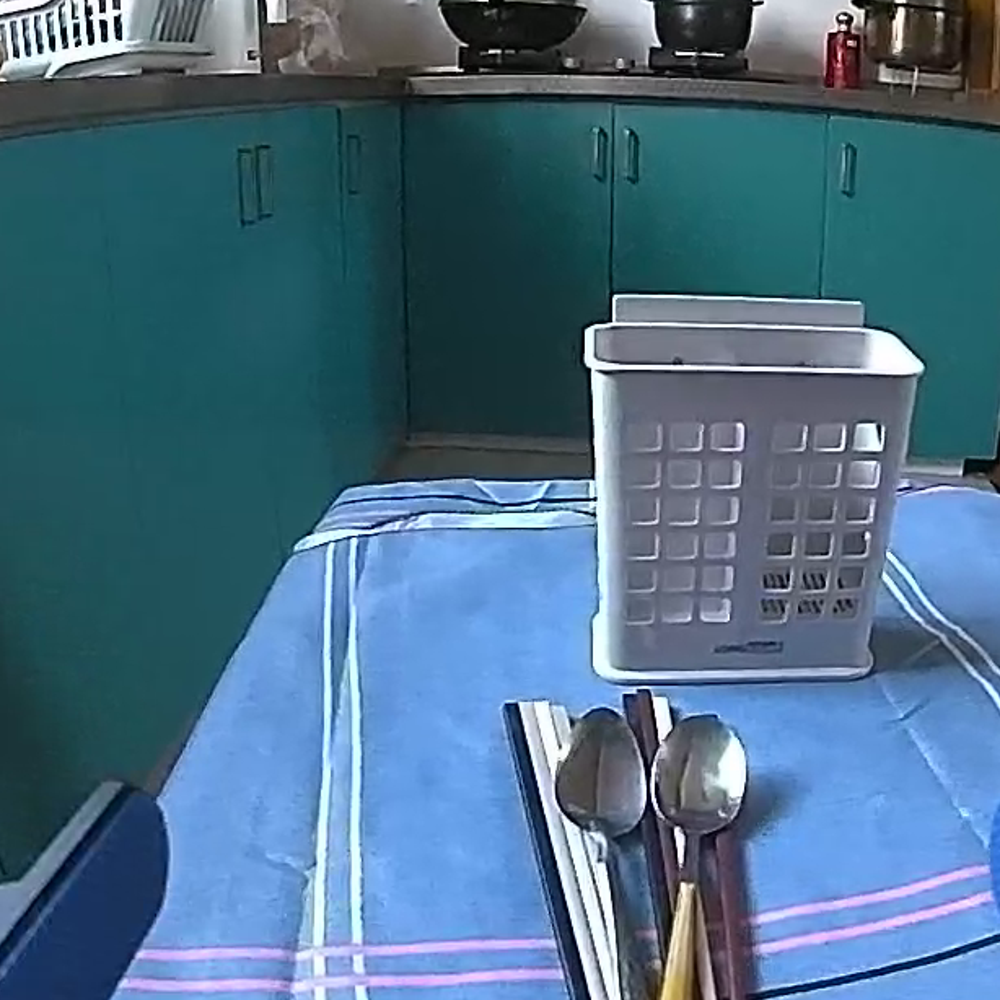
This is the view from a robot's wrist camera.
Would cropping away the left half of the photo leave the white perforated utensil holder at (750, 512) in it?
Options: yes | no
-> yes
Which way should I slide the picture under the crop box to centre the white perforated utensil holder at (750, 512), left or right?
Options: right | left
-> left
